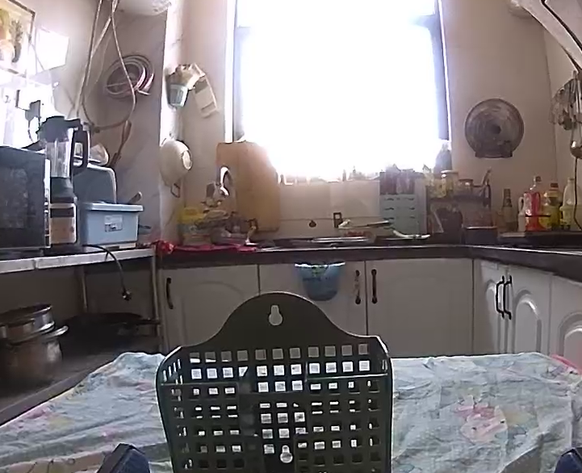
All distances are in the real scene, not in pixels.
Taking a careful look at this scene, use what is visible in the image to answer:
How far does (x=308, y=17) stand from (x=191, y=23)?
648mm

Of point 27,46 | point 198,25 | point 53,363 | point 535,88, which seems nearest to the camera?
point 53,363

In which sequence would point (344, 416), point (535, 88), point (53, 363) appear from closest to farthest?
point (344, 416) → point (53, 363) → point (535, 88)

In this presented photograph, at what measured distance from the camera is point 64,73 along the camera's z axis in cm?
191.7

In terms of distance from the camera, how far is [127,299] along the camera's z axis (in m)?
1.954

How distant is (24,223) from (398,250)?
1.287 m

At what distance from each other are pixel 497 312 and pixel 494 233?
0.654 m

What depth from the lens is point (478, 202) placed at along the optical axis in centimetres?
222.4

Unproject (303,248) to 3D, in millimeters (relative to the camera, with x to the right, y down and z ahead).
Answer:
(48, 46, 1976)

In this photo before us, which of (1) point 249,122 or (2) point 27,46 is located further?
(1) point 249,122

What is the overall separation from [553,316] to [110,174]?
172.4 centimetres

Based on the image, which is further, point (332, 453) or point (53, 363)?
point (53, 363)

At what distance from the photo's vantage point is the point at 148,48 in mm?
2261

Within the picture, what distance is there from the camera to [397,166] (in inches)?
94.26

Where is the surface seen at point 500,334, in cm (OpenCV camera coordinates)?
(65.1, 29.5, 142.1)

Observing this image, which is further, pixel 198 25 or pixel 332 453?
pixel 198 25

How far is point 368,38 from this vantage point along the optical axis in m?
2.529

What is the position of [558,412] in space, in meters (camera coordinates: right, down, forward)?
(0.297, 0.191, 0.469)

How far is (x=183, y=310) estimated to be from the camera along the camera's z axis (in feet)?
6.446

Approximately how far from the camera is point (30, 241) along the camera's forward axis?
1.187 metres

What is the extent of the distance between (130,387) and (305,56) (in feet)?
7.375

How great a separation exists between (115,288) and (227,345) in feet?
5.640

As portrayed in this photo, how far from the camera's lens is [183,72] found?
7.826ft
